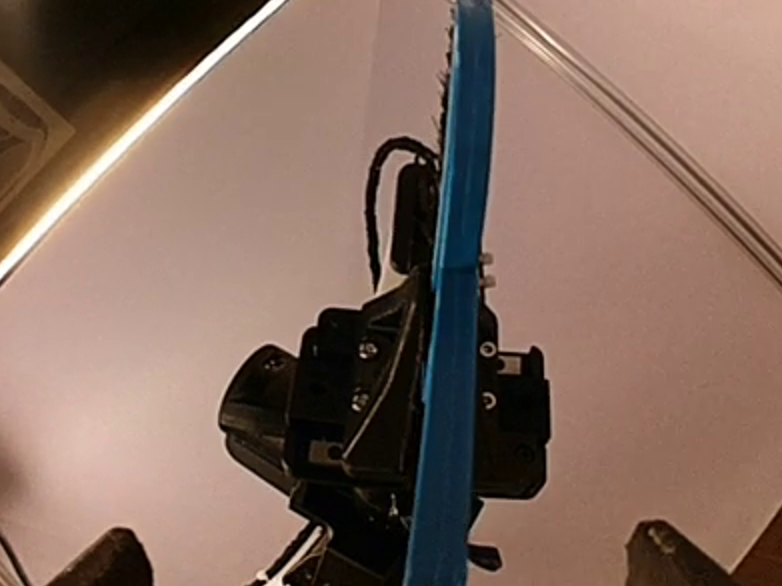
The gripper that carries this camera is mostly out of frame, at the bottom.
So if I just push forward from here, do I pass within 30 millimeters of the blue handle near (x=453, y=333)?

Yes

